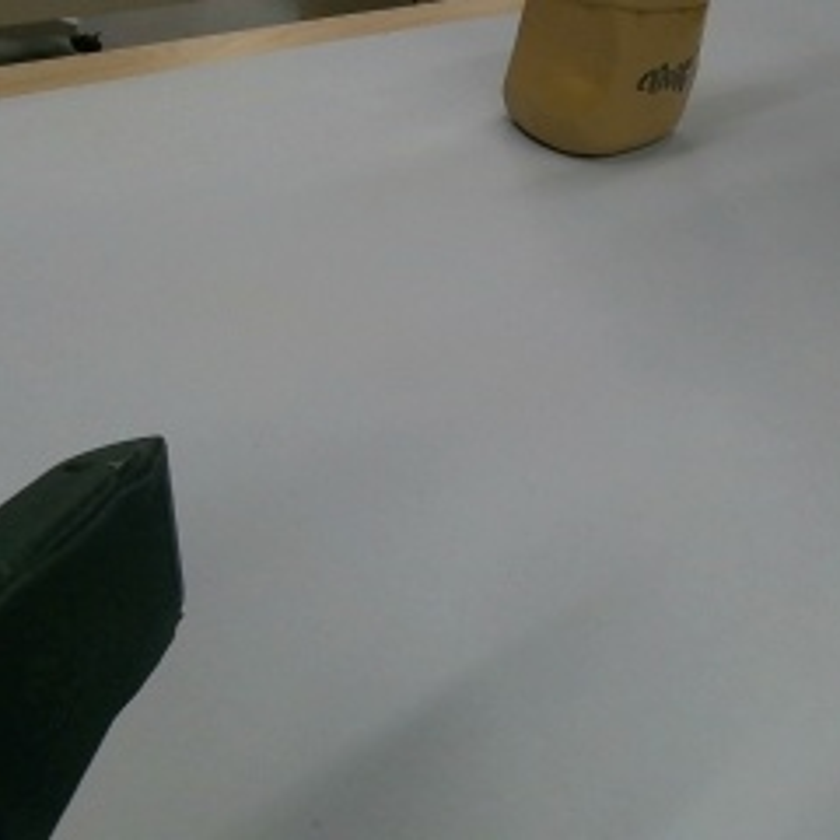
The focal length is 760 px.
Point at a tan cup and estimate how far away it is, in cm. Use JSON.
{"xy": [600, 68], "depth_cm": 30.3}
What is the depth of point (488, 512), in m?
0.186
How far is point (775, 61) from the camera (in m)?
0.438
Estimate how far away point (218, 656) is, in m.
0.154
